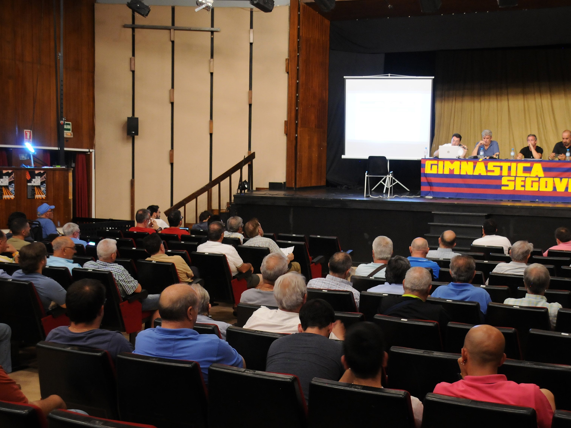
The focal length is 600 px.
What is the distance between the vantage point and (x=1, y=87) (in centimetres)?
1069

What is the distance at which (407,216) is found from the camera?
8781 mm

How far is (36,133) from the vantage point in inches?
442

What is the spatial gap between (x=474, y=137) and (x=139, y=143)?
7296 millimetres

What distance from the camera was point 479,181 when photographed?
29.1ft

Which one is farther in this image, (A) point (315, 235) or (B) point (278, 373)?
(A) point (315, 235)

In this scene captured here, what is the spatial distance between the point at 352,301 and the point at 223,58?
9.28 metres

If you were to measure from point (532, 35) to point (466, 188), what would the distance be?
3.51 metres

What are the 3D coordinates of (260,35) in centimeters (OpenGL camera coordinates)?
(-48, 351, -1186)

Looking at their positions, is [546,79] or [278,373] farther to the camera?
[546,79]

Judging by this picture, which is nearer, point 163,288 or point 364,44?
point 163,288

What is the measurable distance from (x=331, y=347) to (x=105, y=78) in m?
11.2

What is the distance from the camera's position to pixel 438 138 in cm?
1359

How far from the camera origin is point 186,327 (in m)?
2.71

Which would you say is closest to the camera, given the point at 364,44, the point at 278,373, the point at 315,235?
the point at 278,373

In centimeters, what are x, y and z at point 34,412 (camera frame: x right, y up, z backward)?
(-75, -60, -181)

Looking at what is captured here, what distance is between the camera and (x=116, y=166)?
41.0ft

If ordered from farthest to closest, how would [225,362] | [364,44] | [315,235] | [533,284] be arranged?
[364,44] → [315,235] → [533,284] → [225,362]

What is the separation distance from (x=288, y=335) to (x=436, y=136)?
464 inches

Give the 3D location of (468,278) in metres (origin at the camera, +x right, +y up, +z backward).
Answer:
(1.21, -0.43, -3.88)

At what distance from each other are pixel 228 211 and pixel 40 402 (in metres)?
8.97

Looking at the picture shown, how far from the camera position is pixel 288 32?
38.2 ft

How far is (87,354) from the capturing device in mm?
2416
